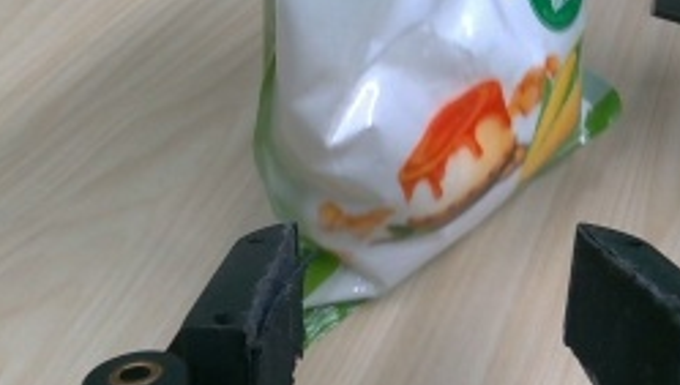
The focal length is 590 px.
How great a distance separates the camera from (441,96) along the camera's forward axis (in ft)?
0.514

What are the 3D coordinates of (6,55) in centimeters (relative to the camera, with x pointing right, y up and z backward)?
(-13.9, 5.7, -26.3)

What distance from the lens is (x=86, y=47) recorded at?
0.883 ft

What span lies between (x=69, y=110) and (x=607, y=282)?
0.720 ft

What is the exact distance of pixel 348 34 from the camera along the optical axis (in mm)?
140

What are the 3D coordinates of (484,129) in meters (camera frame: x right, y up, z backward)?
(0.041, 0.018, -0.167)

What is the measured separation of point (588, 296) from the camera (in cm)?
9.2

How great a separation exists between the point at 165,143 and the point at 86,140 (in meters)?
0.029

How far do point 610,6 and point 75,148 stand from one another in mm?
268

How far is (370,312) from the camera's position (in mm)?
187

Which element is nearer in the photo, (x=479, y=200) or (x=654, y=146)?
(x=479, y=200)

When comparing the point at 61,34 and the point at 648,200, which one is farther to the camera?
the point at 61,34

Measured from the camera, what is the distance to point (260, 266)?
0.088 meters

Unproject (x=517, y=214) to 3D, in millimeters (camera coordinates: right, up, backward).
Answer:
(66, -8, -215)

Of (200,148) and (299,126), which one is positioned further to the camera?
(200,148)

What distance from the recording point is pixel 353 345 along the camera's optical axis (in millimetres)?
179

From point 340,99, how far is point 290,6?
0.024 m

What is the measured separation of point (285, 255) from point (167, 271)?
11.4 centimetres

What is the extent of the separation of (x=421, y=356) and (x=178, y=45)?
177mm

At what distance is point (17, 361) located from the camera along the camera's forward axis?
17.4cm

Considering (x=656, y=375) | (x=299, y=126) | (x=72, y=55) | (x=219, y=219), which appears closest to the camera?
(x=656, y=375)

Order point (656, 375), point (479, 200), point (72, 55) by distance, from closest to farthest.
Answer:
point (656, 375) → point (479, 200) → point (72, 55)

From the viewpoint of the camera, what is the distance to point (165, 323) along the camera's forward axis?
0.183 m
